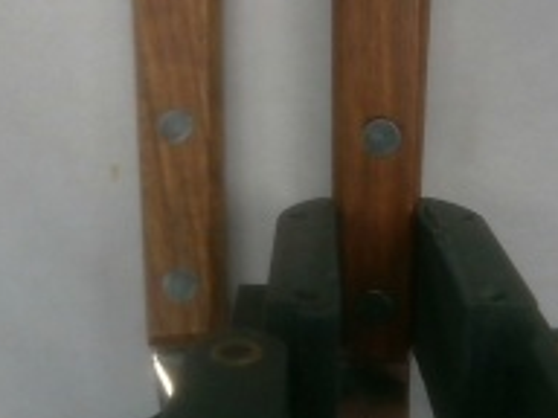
Prompt: Which has the larger depth value, the wooden-handled fork located at (175, 76) or the wooden-handled knife located at (379, 76)?
Response: The wooden-handled fork.

Prompt: what depth is the spot at (440, 181) at
(in cm) No need to be exact.
Response: About 12 cm.

Prompt: Estimate the distance that separates the wooden-handled knife located at (379, 76) and the wooden-handled fork located at (175, 76). (in cm) No need to be exact.
Response: About 4 cm.

Prompt: What's the depth of the spot at (7, 402) in this frame? (in cm) No need to be exact.
Response: About 13 cm.

Prompt: Which of these is closer to the viewer: the spot at (36, 233) or the spot at (402, 410)?
Response: The spot at (402, 410).

